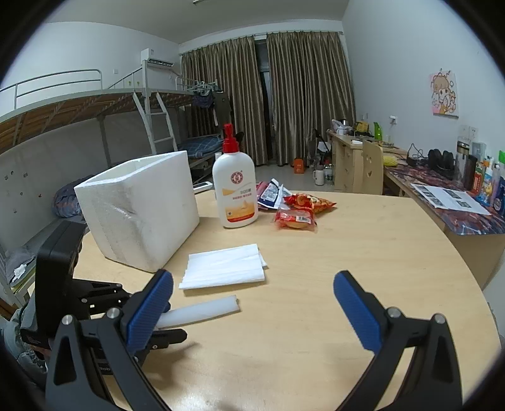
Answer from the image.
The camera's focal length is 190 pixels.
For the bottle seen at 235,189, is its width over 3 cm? yep
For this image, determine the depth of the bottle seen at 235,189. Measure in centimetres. 33.9
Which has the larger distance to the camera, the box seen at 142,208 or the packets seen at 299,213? packets
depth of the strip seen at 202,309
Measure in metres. 0.201
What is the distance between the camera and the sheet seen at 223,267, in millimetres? 267
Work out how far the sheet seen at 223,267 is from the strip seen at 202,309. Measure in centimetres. 7.7
